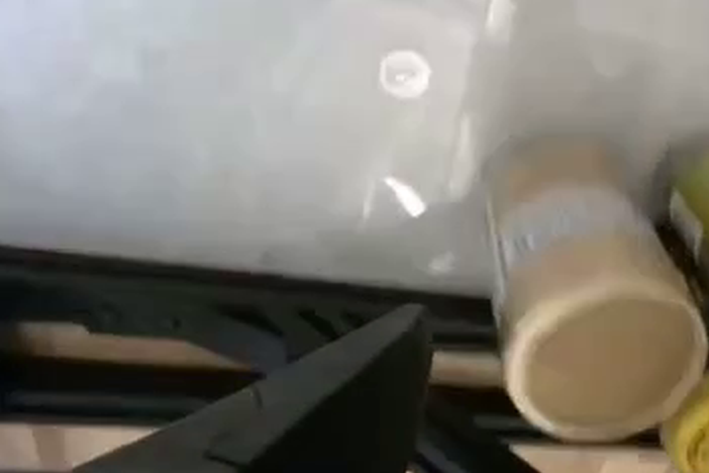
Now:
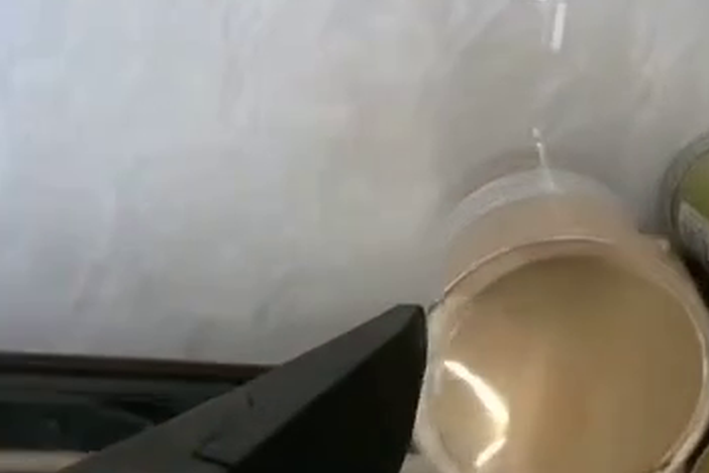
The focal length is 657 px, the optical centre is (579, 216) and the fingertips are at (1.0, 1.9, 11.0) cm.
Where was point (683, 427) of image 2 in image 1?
[672, 387]
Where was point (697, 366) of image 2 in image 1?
[689, 357]
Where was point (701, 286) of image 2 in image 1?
[683, 260]
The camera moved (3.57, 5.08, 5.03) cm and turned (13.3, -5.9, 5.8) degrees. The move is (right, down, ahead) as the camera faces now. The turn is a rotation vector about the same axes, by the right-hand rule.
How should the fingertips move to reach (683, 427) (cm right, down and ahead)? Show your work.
In image 1: (672, 387)
Lens distortion: small
With the camera's turn undone = (672, 387) rotated by (-13.3, 5.9, -5.8) degrees = (782, 554)
Disparity in y = 554 - 427 = 127 px
Pixels from centre = 554 - 216 = 338 px
Depth = (focal length · move down - pixels from centre · move ahead) / disparity = (657 · 5.08 - 338 · 5.03) / 127 = (3337.56 - 1700.14) / 127 = 1637.42 / 127 = 12.9 cm
Right of the camera = (x - centre x) · depth / focal length = (683 - 579) · 12.9 / 657 = 2.0 cm
Down from the camera = (y - centre y) · depth / focal length = (427 - 216) · 12.9 / 657 = 4.1 cm
From the fingertips = (right, down, depth) - fingertips = (2.0, 4.1, 12.9) - (1.0, 1.9, 11.0) = (1.0, 2.2, 1.9) cm
Would closing now pinch that exact spot? no
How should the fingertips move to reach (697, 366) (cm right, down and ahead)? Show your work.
In image 1: (689, 357)
Lens distortion: small
With the camera's turn undone = (689, 357) rotated by (-13.3, 5.9, -5.8) degrees = (796, 517)
Disparity in y = 517 - 366 = 151 px
Pixels from centre = 517 - 216 = 301 px
Depth = (focal length · move down - pixels from centre · move ahead) / disparity = (657 · 5.08 - 301 · 5.03) / 151 = (3337.56 - 1514.03) / 151 = 1823.53 / 151 = 12.1 cm
Right of the camera = (x - centre x) · depth / focal length = (697 - 579) · 12.1 / 657 = 2.2 cm
Down from the camera = (y - centre y) · depth / focal length = (366 - 216) · 12.1 / 657 = 2.8 cm
From the fingertips = (right, down, depth) - fingertips = (2.2, 2.8, 12.1) - (1.0, 1.9, 11.0) = (1.2, 0.9, 1.1) cm
Would closing now pinch that exact spot? maybe
